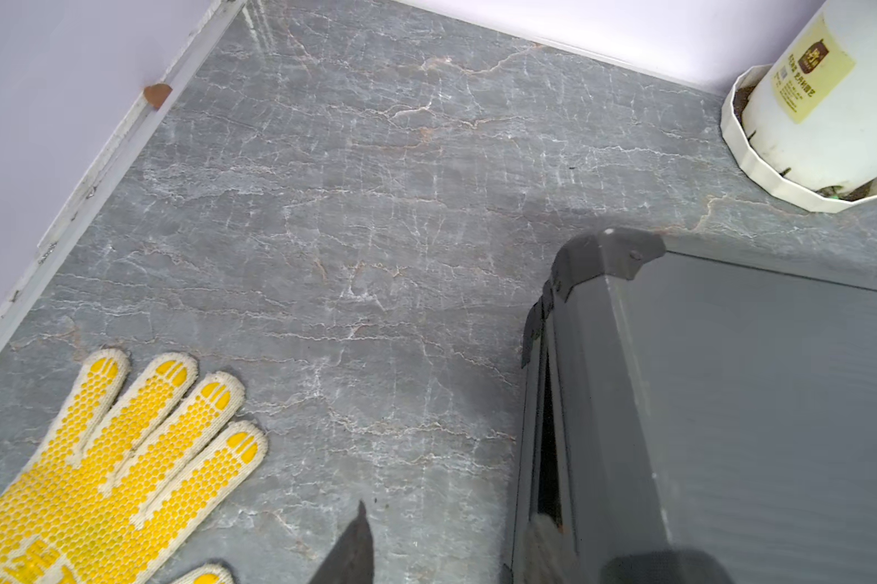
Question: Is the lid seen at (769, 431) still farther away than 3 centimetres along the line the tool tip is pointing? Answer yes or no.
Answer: Yes

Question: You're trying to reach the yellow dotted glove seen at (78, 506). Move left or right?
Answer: Left

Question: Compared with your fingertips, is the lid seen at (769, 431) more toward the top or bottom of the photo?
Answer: Top

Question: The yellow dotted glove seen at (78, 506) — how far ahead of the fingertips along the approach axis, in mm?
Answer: 88 millimetres

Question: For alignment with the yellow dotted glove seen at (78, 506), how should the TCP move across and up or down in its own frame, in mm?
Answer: Left: 212 millimetres, then down: 97 millimetres

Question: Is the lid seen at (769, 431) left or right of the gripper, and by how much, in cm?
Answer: Right: 13 centimetres

